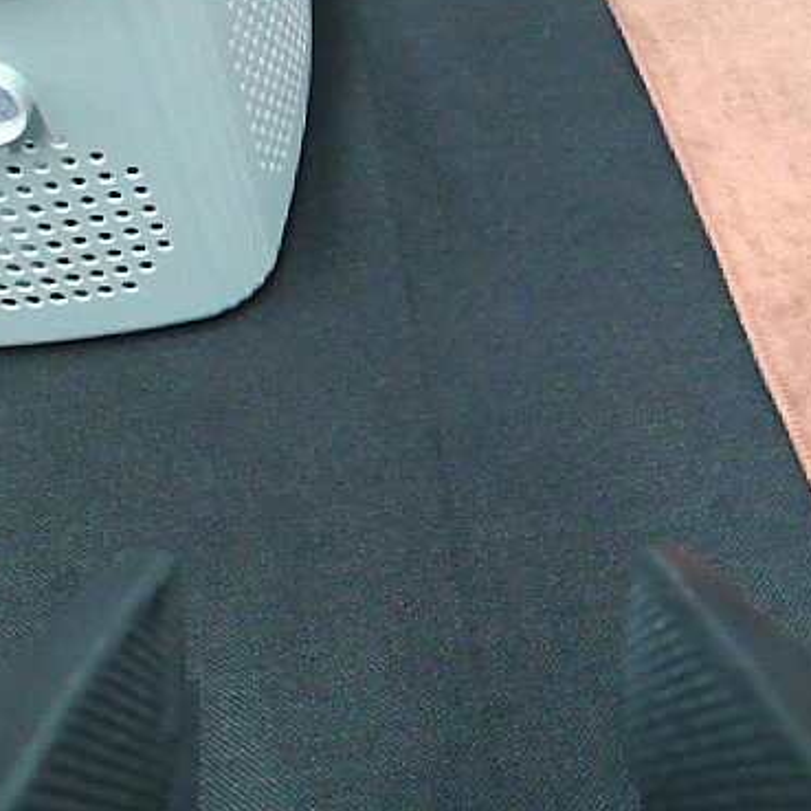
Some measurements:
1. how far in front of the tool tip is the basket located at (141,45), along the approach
Roughly 26.9 centimeters ahead of the tips.
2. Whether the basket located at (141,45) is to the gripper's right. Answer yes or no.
no
